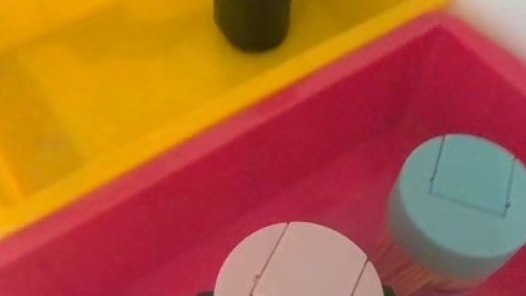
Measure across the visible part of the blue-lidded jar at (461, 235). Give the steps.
Actual size ≈ 4.5 cm
Edges: (400, 174), (495, 269)
Size in the image = √((495 − 400)² + (269 − 174)²) = 134 px
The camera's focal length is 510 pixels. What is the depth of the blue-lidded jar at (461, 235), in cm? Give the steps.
Distance from the camera = focal length × actual size / size in the image = 510 × 4.5 / 134 = 17.1 cm
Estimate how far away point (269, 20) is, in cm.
28.9
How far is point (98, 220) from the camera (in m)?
0.186
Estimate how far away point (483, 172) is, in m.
0.178
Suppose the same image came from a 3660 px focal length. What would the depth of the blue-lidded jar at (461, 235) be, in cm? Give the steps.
Distance from the camera = focal length × actual size / size in the image = 3660 × 4.5 / 134 = 122.9 cm
